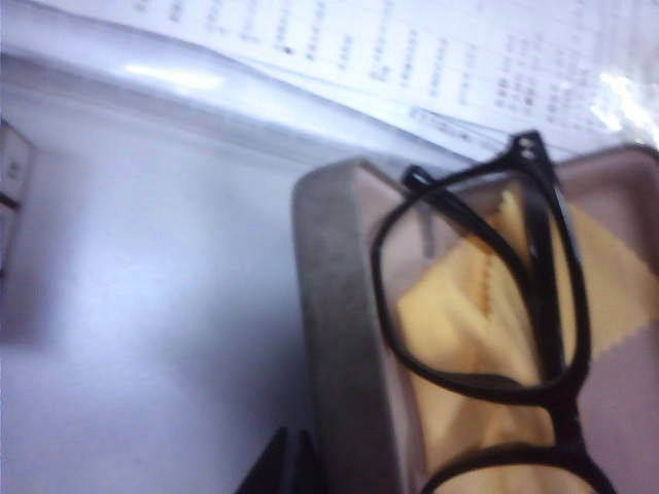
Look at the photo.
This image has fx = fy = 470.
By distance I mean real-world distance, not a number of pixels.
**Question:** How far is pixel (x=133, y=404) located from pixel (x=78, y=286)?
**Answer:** 36 mm.

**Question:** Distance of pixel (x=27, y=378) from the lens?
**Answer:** 125 mm.

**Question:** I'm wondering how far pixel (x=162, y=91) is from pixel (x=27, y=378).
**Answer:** 88 mm.

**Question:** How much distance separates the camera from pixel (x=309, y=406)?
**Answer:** 140 mm.

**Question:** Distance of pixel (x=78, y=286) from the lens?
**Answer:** 131 mm.

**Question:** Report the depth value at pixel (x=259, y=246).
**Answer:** 143 mm.

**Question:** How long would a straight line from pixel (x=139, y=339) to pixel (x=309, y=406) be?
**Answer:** 53 mm.

